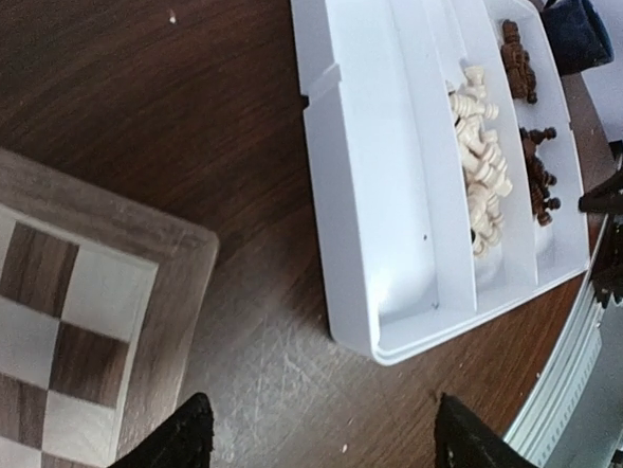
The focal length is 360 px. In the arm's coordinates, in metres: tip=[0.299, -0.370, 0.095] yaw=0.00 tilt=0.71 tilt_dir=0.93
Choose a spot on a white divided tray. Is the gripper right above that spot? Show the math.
White divided tray: pixel (386, 34)
Where the gripper would land: (247, 355)
Error right in the image ≈ 0.085 m
Error up in the image ≈ 0.204 m
Image right, in the arm's axes = (cos(yaw), sin(yaw)) = (cos(0.00), sin(0.00)) = (1.000, 0.000)
Image up, in the arm's axes = (-sin(yaw), cos(yaw)) = (0.000, 1.000)
Move = error right × image right + error up × image up = 0.085 × (1.000, 0.000) + 0.204 × (0.000, 1.000) = (0.085, 0.204) m
Goal = tip + move = (0.299, -0.370) + (0.085, 0.204) = (0.384, -0.166) m
Distance to move = √(0.085² + 0.204²) = 0.221 m
Lined up (within 0.02 m)? 0.221 ≥ 0.02, so no
